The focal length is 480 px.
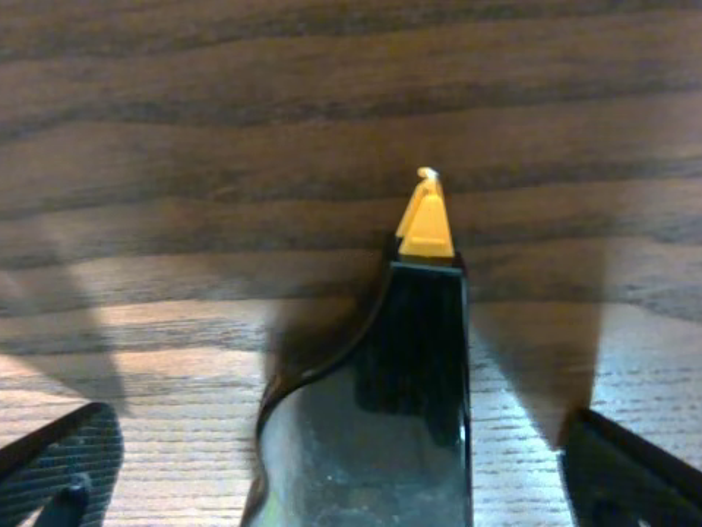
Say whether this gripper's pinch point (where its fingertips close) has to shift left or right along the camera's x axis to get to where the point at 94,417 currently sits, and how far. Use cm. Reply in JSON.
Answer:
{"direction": "left", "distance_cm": 4.4}

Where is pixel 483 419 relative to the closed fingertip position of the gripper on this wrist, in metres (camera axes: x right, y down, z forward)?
(0.030, -0.002, 0.002)

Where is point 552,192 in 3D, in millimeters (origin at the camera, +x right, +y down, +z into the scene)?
(32, -11, 76)

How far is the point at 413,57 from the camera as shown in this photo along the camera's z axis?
68mm

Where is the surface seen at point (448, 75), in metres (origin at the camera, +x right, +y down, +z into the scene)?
(0.014, -0.027, 0.069)

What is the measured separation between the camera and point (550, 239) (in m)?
0.08

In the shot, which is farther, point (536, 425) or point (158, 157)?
point (536, 425)

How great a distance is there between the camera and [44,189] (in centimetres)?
8.1

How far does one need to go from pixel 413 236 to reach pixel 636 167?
0.04m

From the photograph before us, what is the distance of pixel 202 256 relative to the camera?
85mm

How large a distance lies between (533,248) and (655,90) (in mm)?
28

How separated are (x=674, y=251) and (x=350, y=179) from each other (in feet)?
0.18

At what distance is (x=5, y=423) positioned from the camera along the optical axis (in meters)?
0.11

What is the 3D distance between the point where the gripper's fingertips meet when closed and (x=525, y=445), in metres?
0.04

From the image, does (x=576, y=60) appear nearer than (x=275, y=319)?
Yes

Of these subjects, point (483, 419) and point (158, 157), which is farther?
point (483, 419)

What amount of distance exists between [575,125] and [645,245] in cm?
2.5

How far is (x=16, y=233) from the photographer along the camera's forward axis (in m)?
0.09

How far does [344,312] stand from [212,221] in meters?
0.03

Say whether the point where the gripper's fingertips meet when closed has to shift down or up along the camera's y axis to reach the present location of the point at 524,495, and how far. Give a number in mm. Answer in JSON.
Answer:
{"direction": "down", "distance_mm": 18}

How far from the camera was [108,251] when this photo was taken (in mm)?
85

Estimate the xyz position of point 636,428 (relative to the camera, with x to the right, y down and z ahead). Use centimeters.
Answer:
(5.8, 3.3, 9.6)

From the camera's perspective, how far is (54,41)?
2.74 inches

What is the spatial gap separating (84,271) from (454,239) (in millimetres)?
68

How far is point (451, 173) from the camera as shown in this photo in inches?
2.97
